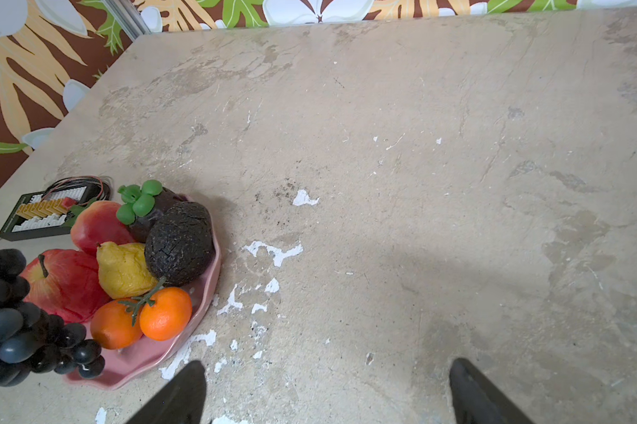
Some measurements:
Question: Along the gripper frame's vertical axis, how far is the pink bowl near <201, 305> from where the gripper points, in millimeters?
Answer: down 102mm

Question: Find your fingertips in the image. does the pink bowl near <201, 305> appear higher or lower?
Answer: higher

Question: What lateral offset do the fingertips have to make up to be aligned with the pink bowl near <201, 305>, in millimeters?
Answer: left 116mm

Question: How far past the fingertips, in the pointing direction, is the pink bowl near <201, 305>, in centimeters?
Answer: 14.1cm

